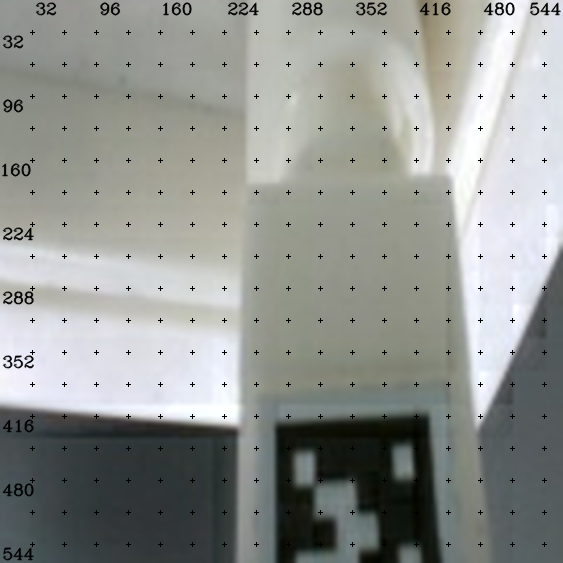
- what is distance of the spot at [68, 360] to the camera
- Approx. 0.134 metres
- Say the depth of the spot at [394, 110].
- Approx. 0.099 metres
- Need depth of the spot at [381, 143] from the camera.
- Approx. 0.092 metres
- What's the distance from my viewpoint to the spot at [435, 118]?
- Approx. 0.121 metres
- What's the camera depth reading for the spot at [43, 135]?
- Approx. 0.131 metres
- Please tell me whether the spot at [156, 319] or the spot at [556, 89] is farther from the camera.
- The spot at [156, 319]
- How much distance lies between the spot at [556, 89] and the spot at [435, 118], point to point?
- Approx. 0.021 metres
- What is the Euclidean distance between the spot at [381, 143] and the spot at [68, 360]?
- Approx. 0.073 metres
